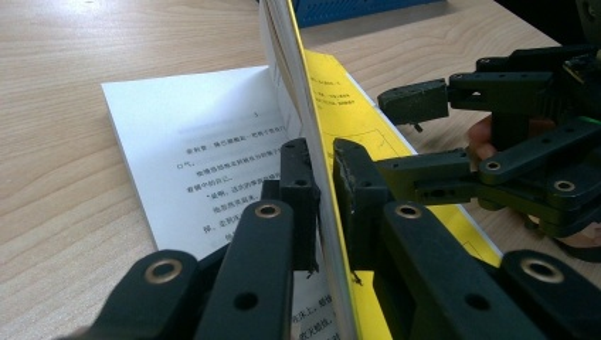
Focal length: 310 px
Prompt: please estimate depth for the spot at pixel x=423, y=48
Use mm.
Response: Estimated at 286 millimeters.

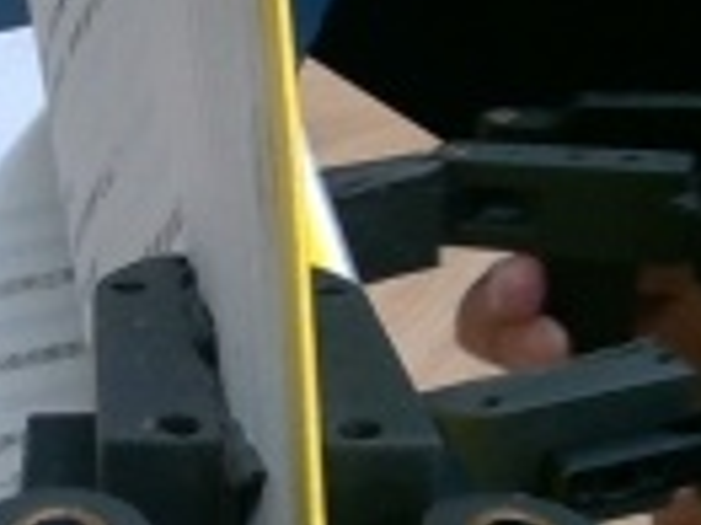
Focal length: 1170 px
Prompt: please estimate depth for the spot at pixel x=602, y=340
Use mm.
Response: Estimated at 252 millimeters.

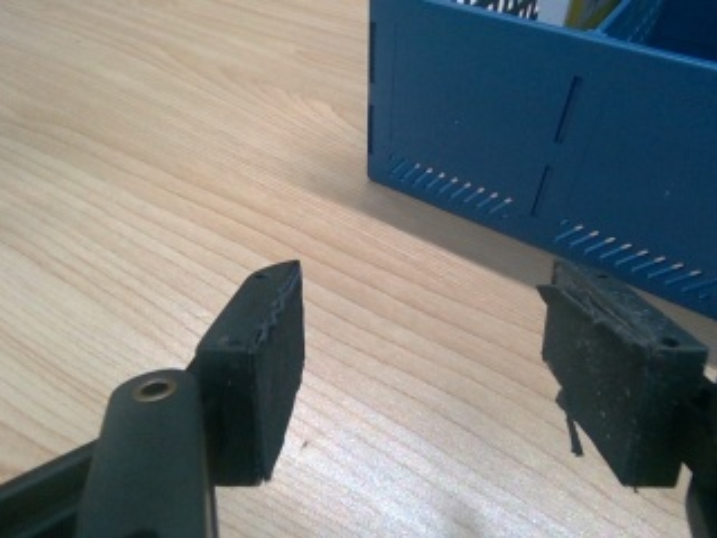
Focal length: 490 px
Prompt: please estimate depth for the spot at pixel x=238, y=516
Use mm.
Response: Estimated at 136 millimeters.

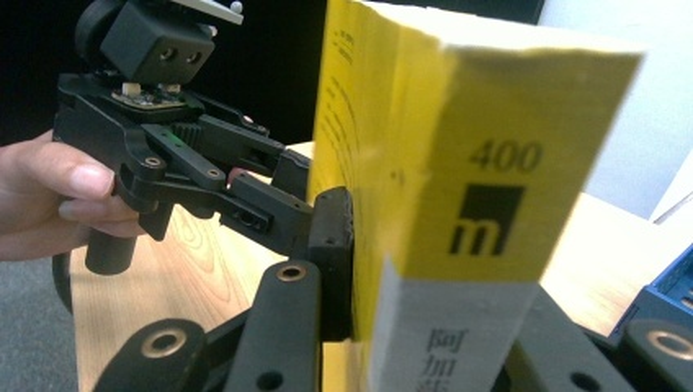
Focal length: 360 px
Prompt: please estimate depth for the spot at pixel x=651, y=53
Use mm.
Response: Estimated at 1402 millimeters.

